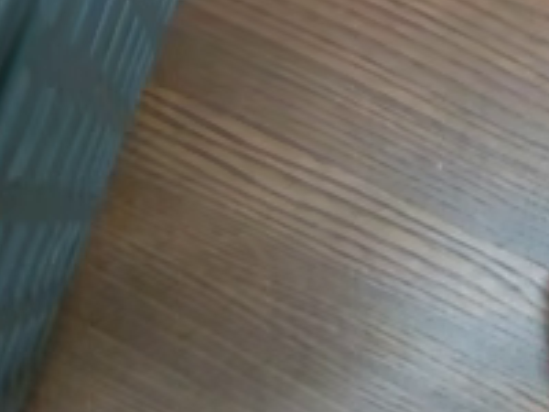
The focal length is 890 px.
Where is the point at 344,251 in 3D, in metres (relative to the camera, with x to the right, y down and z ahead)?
(0.033, 0.021, 0.407)

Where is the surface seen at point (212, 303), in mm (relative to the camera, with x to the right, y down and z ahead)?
(-27, 44, 409)

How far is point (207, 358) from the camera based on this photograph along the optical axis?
1.339 feet

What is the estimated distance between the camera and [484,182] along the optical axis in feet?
1.328

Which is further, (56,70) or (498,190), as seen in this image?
(498,190)

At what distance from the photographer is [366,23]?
16.19 inches

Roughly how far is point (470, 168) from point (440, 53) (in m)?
0.055

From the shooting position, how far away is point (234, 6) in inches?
16.33

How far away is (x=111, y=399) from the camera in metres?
0.410

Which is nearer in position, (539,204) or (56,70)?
(56,70)

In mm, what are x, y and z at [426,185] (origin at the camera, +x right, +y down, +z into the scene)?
(71, -9, 406)

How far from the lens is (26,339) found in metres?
0.342

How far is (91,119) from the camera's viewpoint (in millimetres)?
307

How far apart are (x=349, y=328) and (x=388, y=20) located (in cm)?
14.2

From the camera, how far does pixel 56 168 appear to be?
283 millimetres

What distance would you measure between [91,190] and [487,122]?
17.9 cm

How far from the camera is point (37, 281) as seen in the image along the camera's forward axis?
32.2cm

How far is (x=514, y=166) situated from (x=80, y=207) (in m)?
0.193

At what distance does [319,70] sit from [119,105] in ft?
0.339

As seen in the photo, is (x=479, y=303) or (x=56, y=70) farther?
(x=479, y=303)
